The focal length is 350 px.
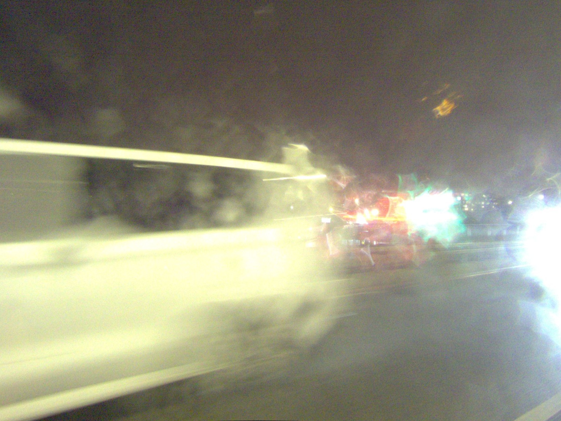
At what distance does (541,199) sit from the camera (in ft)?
92.1

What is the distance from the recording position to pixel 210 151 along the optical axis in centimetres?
281

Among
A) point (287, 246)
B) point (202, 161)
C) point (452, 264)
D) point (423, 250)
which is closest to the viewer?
point (202, 161)

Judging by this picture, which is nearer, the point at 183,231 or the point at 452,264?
the point at 183,231

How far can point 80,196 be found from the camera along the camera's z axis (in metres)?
2.50

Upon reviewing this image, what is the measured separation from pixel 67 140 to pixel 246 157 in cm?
139

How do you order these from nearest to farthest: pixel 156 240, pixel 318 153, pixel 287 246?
1. pixel 156 240
2. pixel 287 246
3. pixel 318 153

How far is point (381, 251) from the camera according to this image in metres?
8.36

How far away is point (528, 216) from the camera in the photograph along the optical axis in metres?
27.7

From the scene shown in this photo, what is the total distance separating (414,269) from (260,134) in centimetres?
739

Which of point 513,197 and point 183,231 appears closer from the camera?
point 183,231

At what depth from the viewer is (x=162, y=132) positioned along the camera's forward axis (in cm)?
249

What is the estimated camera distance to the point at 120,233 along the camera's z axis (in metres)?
2.32

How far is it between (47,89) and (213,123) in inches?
44.0

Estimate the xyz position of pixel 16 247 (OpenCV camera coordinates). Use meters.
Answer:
(-1.57, 0.21, 1.97)

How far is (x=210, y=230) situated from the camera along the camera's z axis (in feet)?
8.83

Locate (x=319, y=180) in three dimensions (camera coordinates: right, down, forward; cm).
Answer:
(38, -28, 339)

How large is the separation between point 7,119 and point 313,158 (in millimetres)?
2408

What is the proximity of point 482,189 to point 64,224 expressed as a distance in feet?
222

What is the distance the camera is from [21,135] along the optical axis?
204cm

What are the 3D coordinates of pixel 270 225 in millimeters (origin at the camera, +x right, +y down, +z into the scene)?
(-87, 123, 3018)

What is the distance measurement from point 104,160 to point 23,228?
669mm
